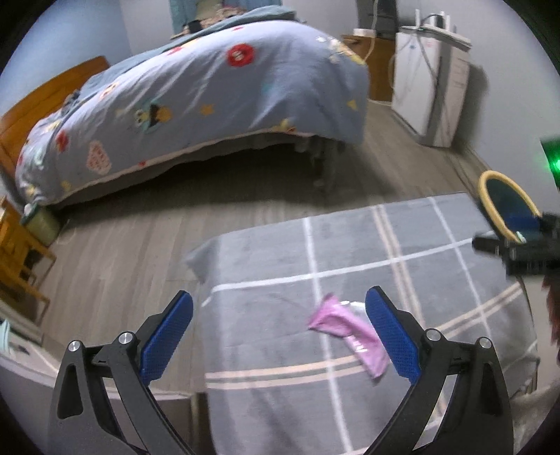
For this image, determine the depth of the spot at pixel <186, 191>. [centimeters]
78.7
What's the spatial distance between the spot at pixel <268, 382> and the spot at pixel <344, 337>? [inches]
4.1
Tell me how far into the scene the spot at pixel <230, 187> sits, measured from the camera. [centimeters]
76.6
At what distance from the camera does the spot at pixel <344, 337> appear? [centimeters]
22.7
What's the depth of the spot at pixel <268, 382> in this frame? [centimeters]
20.0
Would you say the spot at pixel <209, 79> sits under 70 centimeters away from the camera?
yes
